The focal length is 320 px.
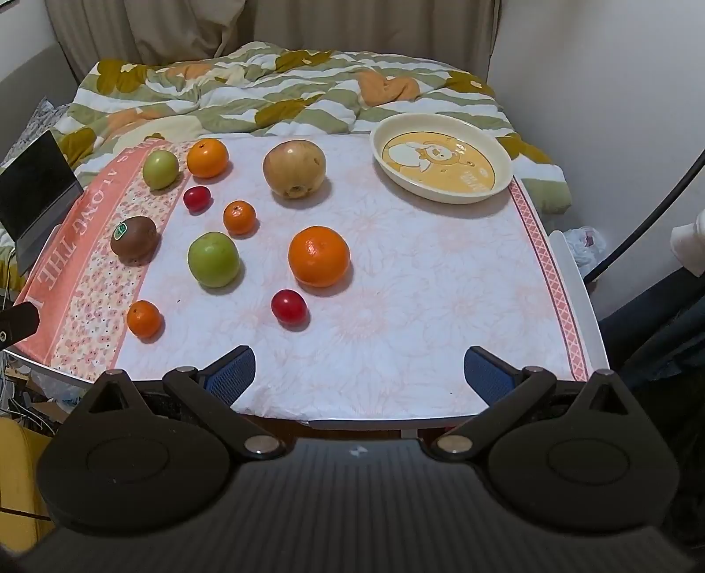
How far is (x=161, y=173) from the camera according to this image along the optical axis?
37.4 centimetres

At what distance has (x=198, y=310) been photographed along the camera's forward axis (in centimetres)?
29.6

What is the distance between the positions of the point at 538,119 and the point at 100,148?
1461 millimetres

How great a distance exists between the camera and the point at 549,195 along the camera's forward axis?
1.958 ft

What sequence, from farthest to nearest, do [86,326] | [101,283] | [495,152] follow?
[495,152] → [101,283] → [86,326]

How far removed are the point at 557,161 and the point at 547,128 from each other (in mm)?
131

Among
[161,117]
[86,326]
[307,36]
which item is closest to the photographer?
[86,326]

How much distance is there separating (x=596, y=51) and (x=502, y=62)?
23.21 inches

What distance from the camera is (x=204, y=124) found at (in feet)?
2.581

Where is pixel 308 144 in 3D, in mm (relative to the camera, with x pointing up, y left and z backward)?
(143, 54, -349)

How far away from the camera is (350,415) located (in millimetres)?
249

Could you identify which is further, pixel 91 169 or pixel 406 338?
pixel 91 169

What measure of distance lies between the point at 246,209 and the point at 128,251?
14.9 cm

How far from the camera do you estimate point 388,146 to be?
17.71 inches

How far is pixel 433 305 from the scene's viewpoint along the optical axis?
12.38 inches

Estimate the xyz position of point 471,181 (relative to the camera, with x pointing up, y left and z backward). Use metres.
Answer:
(0.123, -0.157, -0.420)

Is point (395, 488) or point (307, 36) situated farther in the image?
point (307, 36)

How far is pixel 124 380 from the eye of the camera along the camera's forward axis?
6.9 cm

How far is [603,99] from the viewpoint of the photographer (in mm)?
610

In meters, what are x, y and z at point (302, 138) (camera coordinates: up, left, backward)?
(0.203, 0.083, -0.469)

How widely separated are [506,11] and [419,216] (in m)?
1.280

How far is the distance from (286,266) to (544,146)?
1.031 m

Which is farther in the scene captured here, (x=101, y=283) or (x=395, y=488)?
(x=101, y=283)
